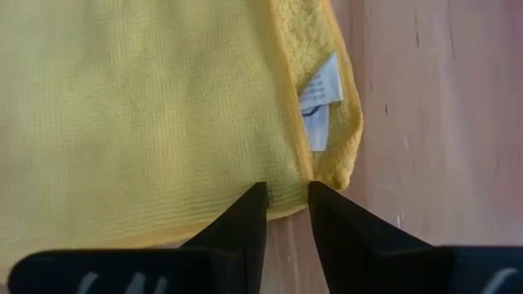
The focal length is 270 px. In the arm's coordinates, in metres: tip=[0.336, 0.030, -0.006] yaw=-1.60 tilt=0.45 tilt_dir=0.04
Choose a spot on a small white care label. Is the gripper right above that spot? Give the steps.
Small white care label: pixel (322, 100)
Going straight down, the gripper lands at: (289, 193)
Offset right in the picture ~ 0.013 m
Offset up in the picture ~ 0.038 m
Picture right, in the arm's axes = (cos(yaw), sin(yaw)) = (cos(-1.60), sin(-1.60)) = (-0.029, -1.000)
Picture up, in the arm's axes = (-sin(yaw), cos(yaw)) = (1.000, -0.029)
Move = offset right * picture right + offset up * picture up = 0.013 * (-0.029, -1.000) + 0.038 * (1.000, -0.029) = (0.038, -0.014) m
Goal = tip + move = (0.336, 0.030) + (0.038, -0.014) = (0.374, 0.016) m
Distance to move = sqrt(0.038**2 + (-0.014)**2) = 0.040 m
Lined up (within 0.02 m)? 0.040 >= 0.02, so no
